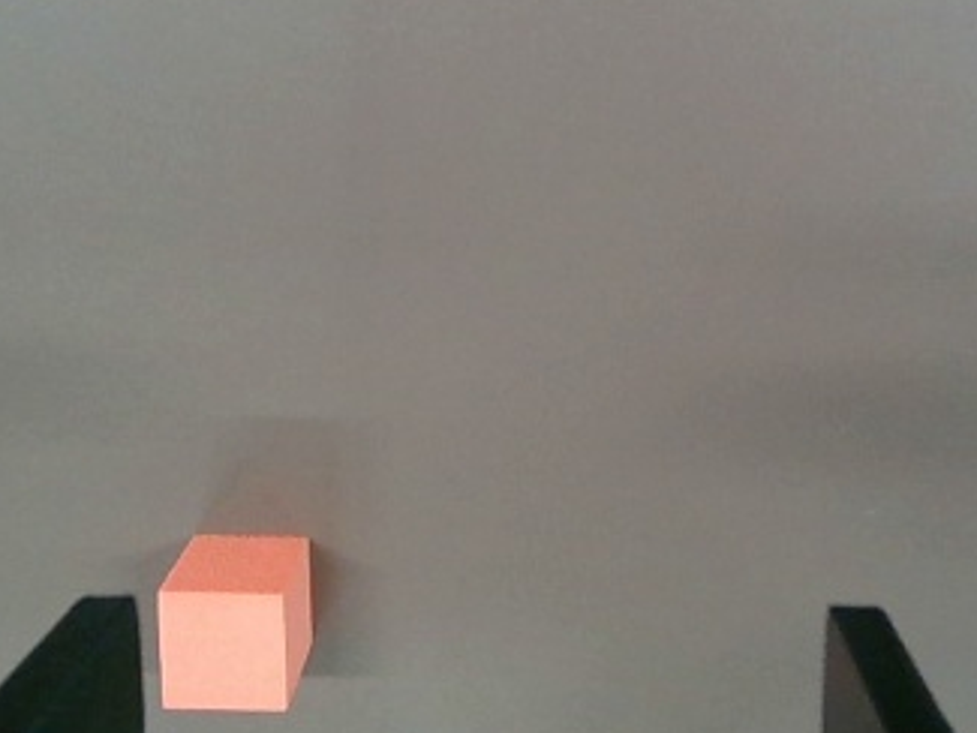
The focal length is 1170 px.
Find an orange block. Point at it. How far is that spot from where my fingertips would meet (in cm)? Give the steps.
Where the fingertips would meet: at (493, 626), depth ≈ 16.4 cm
Orange block: at (238, 620), depth ≈ 55.1 cm
Forward = object depth - fingertip depth = 55.1 - 16.4 = 38.7 cm
Right of the fingertips ≈ -14.6 cm
Down from the fingertips ≈ 13.9 cm
Distance = √(forward² + right² + down²) = √(38.7² + (-14.6)² + 13.9²) = 43.6 cm
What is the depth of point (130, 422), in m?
0.589
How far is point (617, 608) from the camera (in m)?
0.616
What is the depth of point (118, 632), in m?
0.147
